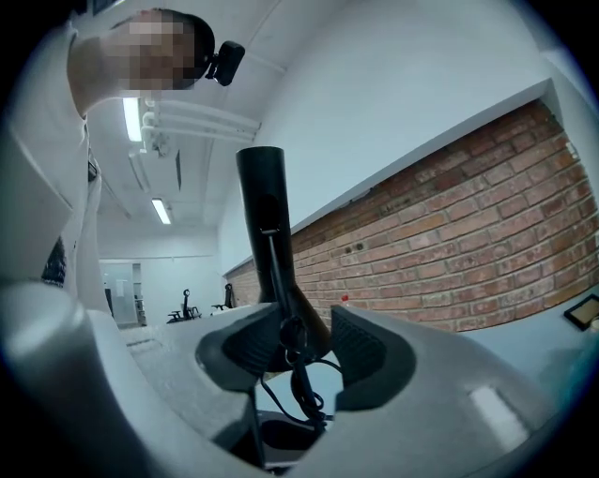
Check: pixel column 419, row 241 nearer than 100 centimetres to camera?
Answer:
Yes
Find how much deeper pixel column 205, row 309 is than pixel column 298, row 226 in this image.
Answer:
220.1 centimetres
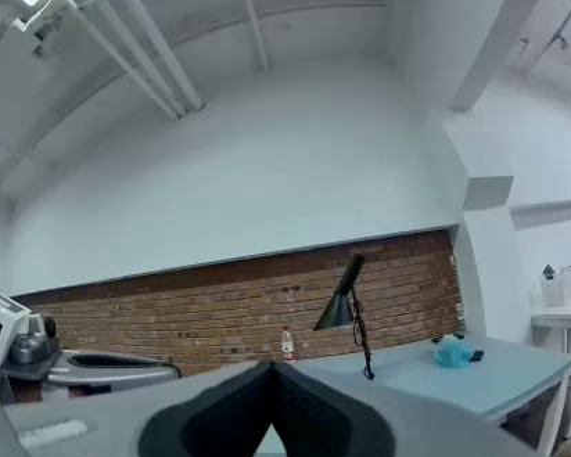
Check: pixel column 313, row 292 nearer than 50 centimetres to camera?
Answer:
No
